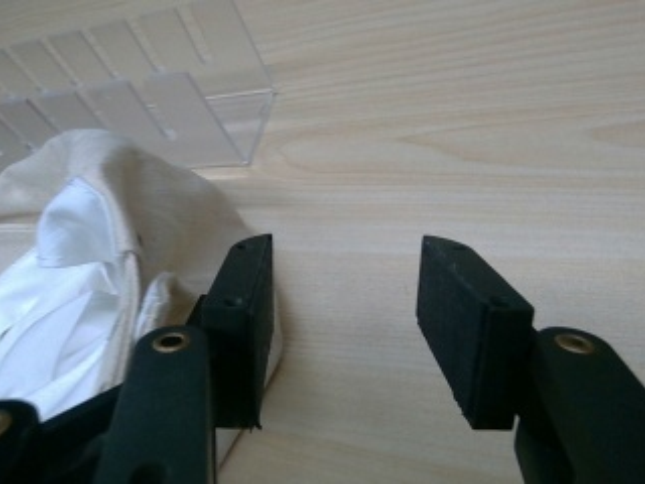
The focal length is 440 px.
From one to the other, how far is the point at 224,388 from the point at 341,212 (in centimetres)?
15.3

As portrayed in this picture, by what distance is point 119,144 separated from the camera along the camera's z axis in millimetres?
148

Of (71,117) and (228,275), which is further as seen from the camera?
(71,117)

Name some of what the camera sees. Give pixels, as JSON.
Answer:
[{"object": "white cap", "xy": [65, 303]}]

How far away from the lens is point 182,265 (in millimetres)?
149

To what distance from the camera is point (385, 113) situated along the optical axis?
24.8 centimetres

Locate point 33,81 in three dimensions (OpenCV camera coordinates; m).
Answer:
(-0.222, -0.123, 0.327)

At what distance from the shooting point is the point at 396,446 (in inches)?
6.22

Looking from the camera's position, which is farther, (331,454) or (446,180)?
(446,180)

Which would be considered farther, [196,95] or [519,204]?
[196,95]

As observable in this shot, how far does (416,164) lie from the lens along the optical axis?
22.2 centimetres

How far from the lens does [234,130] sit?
280 millimetres

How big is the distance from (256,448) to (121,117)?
0.623 feet

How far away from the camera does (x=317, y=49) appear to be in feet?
0.987

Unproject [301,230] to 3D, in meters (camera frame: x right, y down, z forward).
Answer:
(-0.011, -0.006, 0.221)

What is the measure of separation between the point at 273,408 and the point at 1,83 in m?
0.344

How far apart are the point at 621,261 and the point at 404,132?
0.118m

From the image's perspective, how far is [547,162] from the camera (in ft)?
0.659
